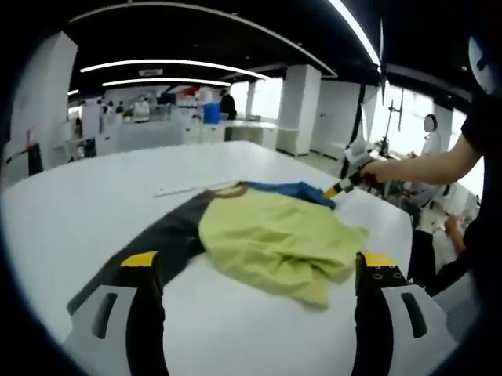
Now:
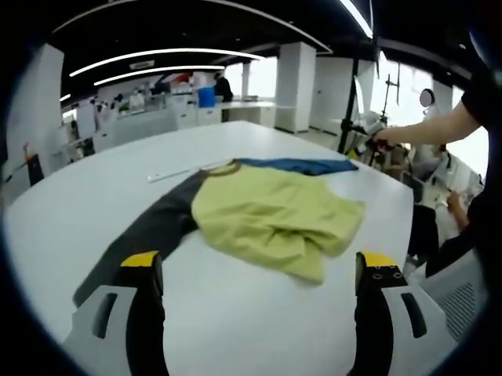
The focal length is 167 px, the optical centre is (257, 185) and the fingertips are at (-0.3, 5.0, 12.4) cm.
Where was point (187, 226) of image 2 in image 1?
[193, 249]
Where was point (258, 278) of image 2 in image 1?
[266, 303]
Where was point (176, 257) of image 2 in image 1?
[182, 279]
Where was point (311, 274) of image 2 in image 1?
[317, 299]
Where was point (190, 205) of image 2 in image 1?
[196, 226]
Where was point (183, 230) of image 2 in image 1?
[189, 252]
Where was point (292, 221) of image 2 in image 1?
[299, 248]
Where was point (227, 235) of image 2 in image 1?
[236, 260]
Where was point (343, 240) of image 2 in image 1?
[348, 267]
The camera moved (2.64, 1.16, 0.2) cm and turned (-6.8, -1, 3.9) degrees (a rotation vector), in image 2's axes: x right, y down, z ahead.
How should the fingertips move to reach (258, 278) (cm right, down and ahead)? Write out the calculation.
In image 1: (266, 303)
Lens distortion: too large to triangulate
Depth by eye ≈ 21.2 cm
Right of the camera ≈ 0.1 cm
Down from the camera ≈ 13.4 cm
From the fingertips = (right, down, depth) - fingertips = (0.1, 13.4, 21.2) - (-0.3, 5.0, 12.4) = (0.4, 8.4, 8.8) cm
Would closing now pinch that exact spot? no
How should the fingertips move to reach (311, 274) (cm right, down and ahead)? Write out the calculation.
In image 1: (317, 299)
Lens distortion: too large to triangulate
Depth by eye ≈ 21.4 cm
Right of the camera ≈ 8.0 cm
Down from the camera ≈ 13.4 cm
From the fingertips = (right, down, depth) - fingertips = (8.0, 13.4, 21.4) - (-0.3, 5.0, 12.4) = (8.3, 8.4, 9.0) cm
Would closing now pinch that exact spot? no
